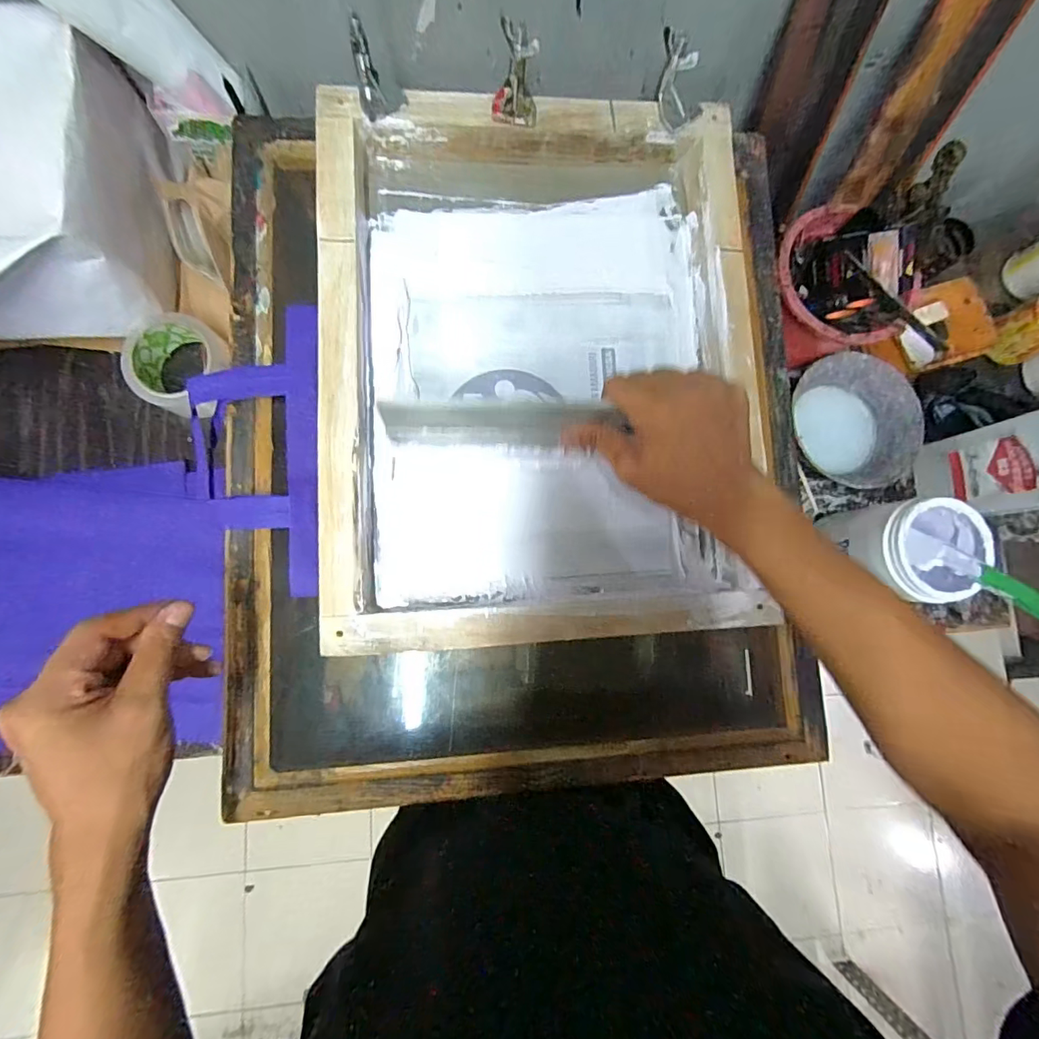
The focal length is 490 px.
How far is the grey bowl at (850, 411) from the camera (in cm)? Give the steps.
Edge pixels: (856, 351), (856, 489)
Physical span ≈ 16.9 cm
Span in pixels = 489 − 351 = 138 px
Depth = focal length × physical span / span in pixels = 490 × 16.9 / 138 = 60.0 cm
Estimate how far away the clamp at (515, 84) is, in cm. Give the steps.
Edge pixels: (521, 24), (512, 124)
Physical span ≈ 8.1 cm
Span in pixels = √((521 − 512)² + (124 − 24)²) = 100 px
Depth = focal length × physical span / span in pixels = 490 × 8.1 / 100 = 39.7 cm
